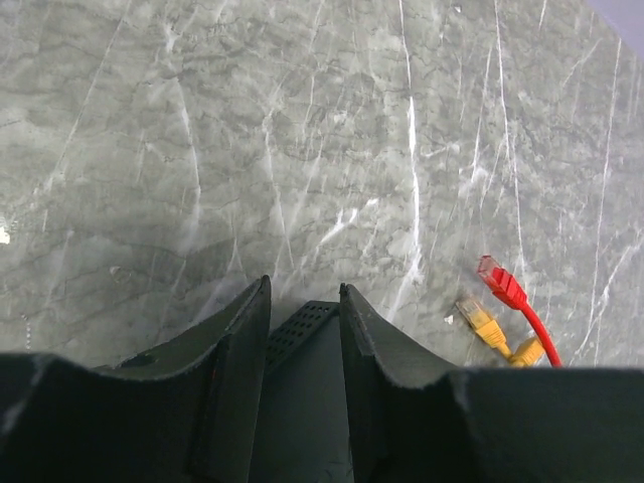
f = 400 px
Does the spot at column 592, row 43 fall at a range of less than 600 millimeters from the camera? (Y/N) Y
distance from camera to the spot at column 317, row 42? Reply in plain English. The spot at column 317, row 42 appears at a camera distance of 184 millimeters.
Where along the depth axis is the spot at column 124, row 31, counting from the camera? Reply in plain English. The spot at column 124, row 31 is at a depth of 136 millimeters.
Seen from the camera, which is farther off, the spot at column 593, row 59 or the spot at column 128, row 316? Reply in plain English. Of the spot at column 593, row 59 and the spot at column 128, row 316, the one farther from the camera is the spot at column 593, row 59.
